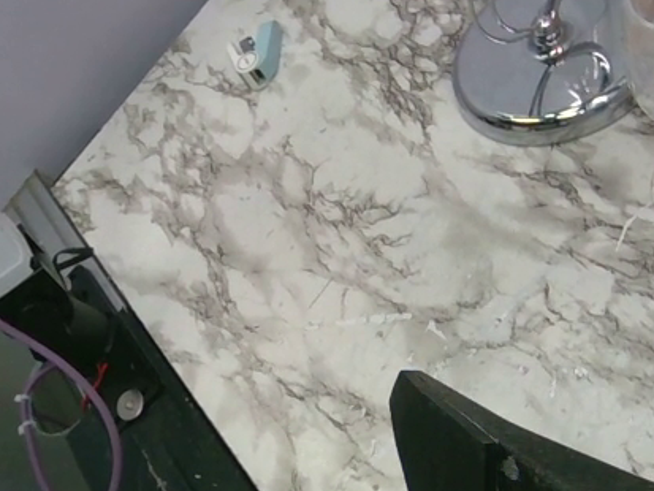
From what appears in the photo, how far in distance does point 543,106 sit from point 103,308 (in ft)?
1.389

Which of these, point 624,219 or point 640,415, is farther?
point 624,219

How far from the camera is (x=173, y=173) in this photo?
699mm

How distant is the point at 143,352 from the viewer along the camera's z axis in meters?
0.610

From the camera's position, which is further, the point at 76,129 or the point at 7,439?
the point at 76,129

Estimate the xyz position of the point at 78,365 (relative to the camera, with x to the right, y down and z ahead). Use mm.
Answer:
(-229, 110, 603)

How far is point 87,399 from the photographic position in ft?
1.999

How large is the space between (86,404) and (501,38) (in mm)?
467

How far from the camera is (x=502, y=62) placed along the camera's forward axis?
0.545 m

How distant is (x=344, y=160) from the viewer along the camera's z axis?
602 millimetres

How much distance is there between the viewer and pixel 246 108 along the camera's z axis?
27.09 inches

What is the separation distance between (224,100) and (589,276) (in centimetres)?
40.0

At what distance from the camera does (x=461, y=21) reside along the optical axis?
0.608 meters

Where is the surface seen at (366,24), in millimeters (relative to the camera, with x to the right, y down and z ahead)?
(33, -202, 660)

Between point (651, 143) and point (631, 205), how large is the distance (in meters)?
0.045

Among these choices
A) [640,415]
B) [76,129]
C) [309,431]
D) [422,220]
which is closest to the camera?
[640,415]

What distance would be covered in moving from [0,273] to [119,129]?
31.3cm

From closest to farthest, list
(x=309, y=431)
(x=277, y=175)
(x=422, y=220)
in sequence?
(x=309, y=431), (x=422, y=220), (x=277, y=175)

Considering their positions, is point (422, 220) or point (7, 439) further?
point (7, 439)

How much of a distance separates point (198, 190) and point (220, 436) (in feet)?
0.819

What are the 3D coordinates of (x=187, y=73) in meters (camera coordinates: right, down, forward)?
(-0.155, -0.188, 0.757)

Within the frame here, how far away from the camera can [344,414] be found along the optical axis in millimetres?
501

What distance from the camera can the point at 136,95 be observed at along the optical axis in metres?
0.786
